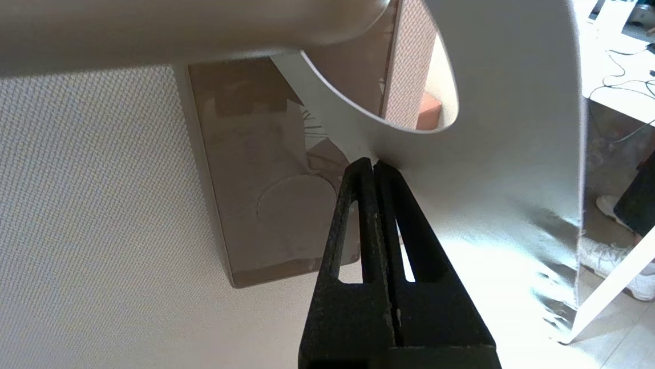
How far away from the viewer does the brown backplate @ (247, 175) sit?
Options: 0.10 metres | 0.17 metres
Answer:
0.17 metres
Tell me by how much point (603, 160) is farther from the camera than point (165, 331).
Options: 1.77 metres | 1.19 metres
Answer:
1.19 metres
In this picture, how far from the camera is point (633, 199)?
Options: 0.63 metres | 1.88 metres | 1.09 metres
Answer:
1.09 metres
Work out how far point (648, 136) is from the camera's viewpoint.
Options: 1.30 metres | 2.10 metres | 0.81 metres | 3.38 metres
Answer:
1.30 metres
Along the viewing direction, how far away is point (283, 174)?
Options: 0.18 metres | 0.08 metres | 0.38 metres | 0.81 metres
Answer:
0.18 metres
Compare point (214, 339) with point (264, 368): which one is closer to the camera?
Options: point (214, 339) | point (264, 368)
Answer:
point (214, 339)
Kindly provide the distance between point (165, 331) and point (633, 199).
Options: 1.33 metres | 5.99 metres | 12.69 metres | 2.83 metres
Answer:
1.33 metres
